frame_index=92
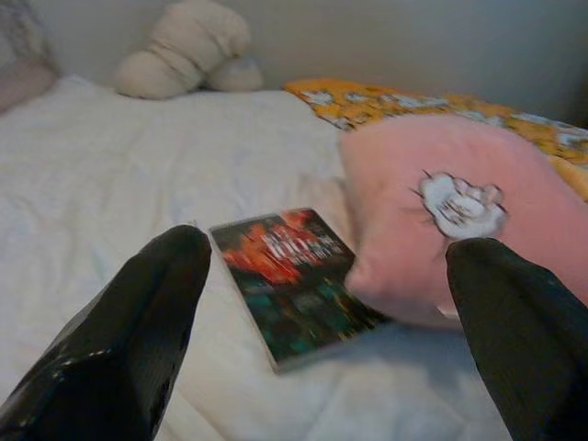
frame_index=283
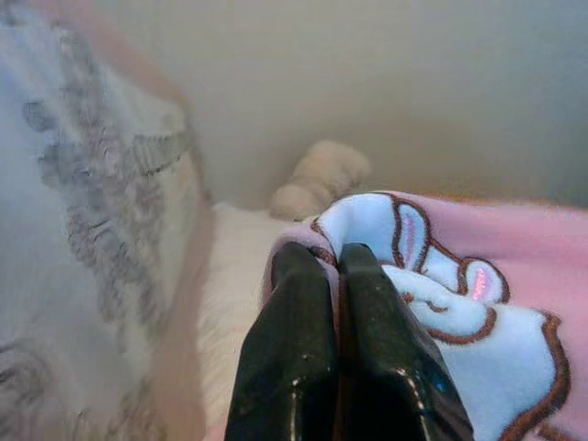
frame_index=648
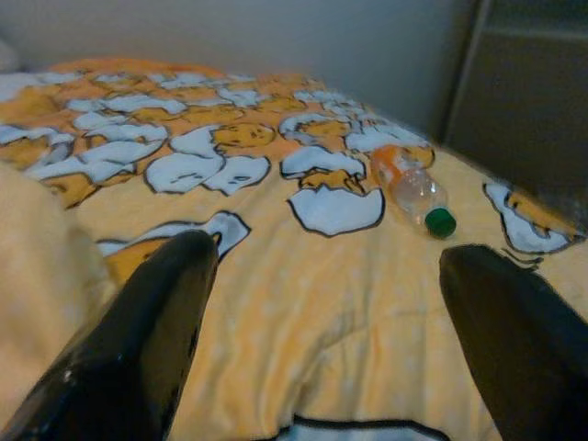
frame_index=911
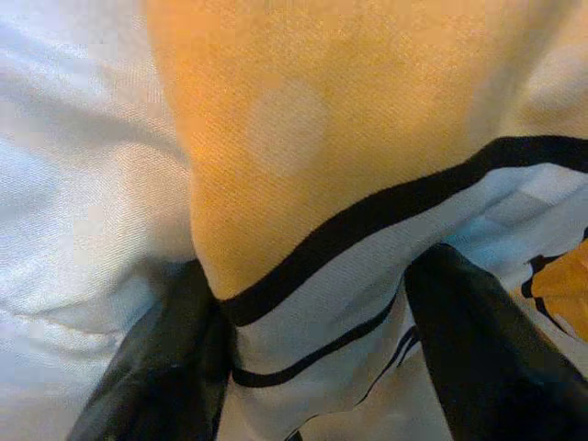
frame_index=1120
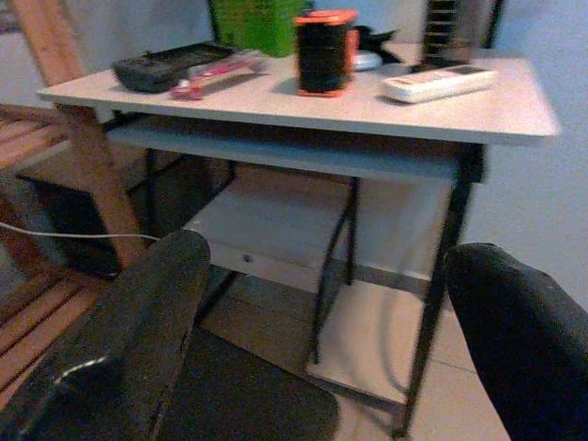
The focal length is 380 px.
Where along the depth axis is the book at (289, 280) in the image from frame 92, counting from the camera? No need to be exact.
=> 400 millimetres
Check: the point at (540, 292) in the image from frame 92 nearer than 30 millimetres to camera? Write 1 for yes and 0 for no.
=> 0
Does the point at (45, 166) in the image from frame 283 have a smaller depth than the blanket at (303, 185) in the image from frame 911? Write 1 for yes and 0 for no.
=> 0
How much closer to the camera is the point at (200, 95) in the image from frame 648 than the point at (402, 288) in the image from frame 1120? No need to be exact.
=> 148 millimetres
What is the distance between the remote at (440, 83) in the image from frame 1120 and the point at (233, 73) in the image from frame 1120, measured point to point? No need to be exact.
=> 308 millimetres
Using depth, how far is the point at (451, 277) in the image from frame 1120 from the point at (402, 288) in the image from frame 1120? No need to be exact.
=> 1000 millimetres
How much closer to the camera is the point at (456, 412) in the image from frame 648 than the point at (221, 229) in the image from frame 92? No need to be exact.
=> 208 millimetres
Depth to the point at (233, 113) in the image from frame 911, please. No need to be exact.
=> 56 millimetres
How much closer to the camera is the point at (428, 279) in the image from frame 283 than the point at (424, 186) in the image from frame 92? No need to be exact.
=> 227 millimetres
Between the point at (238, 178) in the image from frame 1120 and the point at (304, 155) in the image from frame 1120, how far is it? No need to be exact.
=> 590 millimetres
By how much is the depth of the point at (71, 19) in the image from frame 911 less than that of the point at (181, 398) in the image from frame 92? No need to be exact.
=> 229 millimetres
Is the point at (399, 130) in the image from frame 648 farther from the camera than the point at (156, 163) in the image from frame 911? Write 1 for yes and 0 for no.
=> 1
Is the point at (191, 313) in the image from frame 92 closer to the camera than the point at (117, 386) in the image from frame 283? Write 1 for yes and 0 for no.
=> 1
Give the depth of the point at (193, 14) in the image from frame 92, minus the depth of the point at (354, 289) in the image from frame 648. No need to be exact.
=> 765 millimetres
